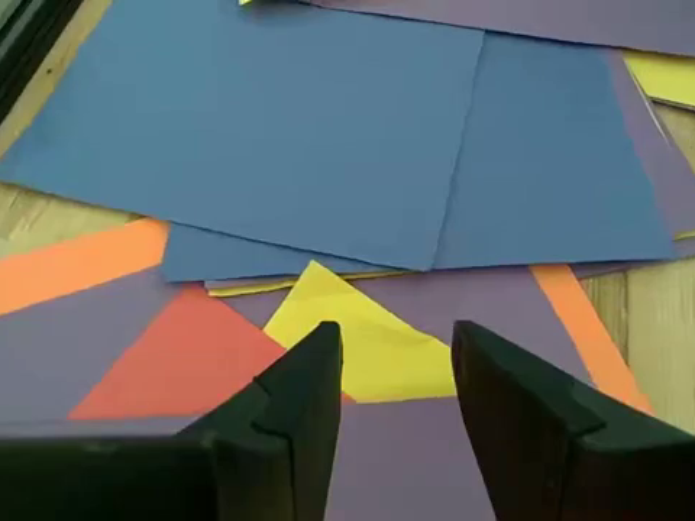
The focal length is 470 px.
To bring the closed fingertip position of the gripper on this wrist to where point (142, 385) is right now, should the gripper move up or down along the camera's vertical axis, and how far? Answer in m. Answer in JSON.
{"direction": "down", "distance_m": 0.034}

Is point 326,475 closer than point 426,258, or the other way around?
point 326,475

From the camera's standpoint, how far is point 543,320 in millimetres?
202

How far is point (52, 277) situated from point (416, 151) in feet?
0.623

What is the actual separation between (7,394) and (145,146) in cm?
13.5

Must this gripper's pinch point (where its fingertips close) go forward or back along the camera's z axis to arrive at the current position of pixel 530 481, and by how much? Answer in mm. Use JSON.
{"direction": "back", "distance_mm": 40}

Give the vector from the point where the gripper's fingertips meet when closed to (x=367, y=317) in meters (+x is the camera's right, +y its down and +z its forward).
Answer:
(-0.004, 0.005, 0.099)

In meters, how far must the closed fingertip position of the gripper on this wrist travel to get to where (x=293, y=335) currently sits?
0.106

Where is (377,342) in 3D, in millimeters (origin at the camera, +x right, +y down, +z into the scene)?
(13, 36, 204)

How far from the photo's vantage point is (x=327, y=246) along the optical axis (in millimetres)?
222

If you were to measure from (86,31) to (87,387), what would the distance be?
226mm

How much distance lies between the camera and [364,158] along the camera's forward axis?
24.3 cm

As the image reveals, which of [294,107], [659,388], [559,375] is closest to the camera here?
[559,375]

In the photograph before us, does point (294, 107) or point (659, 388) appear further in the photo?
point (294, 107)

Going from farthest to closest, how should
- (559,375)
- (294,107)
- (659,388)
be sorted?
(294,107) → (659,388) → (559,375)

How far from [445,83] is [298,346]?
21.8cm

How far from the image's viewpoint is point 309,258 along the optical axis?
0.726 ft

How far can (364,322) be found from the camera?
0.208 m

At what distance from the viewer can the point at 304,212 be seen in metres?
0.231

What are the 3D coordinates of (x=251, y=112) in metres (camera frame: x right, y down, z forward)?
(-0.053, -0.082, 0.260)

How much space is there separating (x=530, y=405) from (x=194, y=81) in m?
0.265

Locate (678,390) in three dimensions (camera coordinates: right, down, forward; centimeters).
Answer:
(13.6, 5.3, 18.6)

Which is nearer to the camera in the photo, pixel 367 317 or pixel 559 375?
pixel 559 375

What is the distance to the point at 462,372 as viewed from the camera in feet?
0.317

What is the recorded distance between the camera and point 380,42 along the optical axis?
0.278 meters

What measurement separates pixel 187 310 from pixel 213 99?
124 millimetres

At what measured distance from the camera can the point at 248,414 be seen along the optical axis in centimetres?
6.3
